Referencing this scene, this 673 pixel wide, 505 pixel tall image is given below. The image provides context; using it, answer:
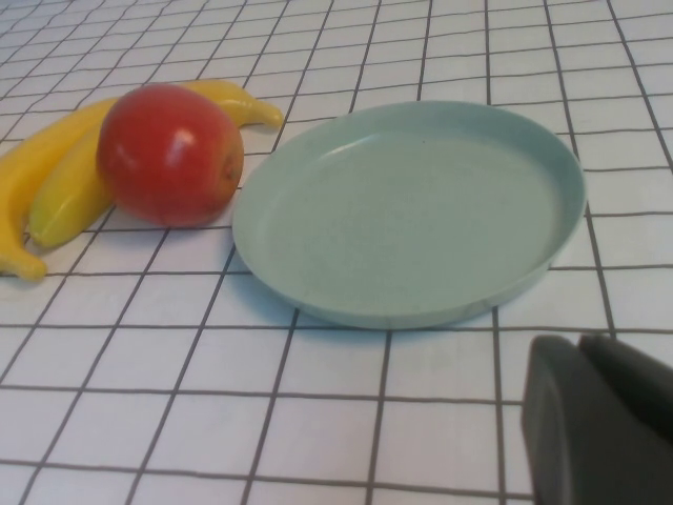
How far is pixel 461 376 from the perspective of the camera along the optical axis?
0.917 feet

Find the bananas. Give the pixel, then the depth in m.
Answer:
(42, 169), 0.410 m

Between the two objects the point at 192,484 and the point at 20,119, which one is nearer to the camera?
the point at 192,484

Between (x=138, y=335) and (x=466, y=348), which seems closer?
(x=466, y=348)

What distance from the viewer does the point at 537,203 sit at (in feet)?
1.148

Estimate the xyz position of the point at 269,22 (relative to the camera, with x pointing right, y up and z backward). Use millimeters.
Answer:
(-65, 244, -642)

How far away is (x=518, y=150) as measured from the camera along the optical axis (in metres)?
0.385

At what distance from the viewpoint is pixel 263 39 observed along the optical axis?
0.613m

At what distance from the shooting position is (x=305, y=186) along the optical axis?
1.317 ft

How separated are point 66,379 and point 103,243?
111 mm

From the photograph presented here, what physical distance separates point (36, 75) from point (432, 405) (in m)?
0.570

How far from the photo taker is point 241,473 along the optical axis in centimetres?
26.4

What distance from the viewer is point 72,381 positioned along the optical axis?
0.321 m

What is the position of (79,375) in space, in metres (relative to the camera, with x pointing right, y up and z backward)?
(-0.128, -0.055, -0.323)

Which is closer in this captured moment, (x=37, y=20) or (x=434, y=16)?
(x=434, y=16)

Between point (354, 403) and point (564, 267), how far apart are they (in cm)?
12.4

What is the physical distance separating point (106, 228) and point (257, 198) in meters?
0.109

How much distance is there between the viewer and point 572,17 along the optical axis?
20.54 inches
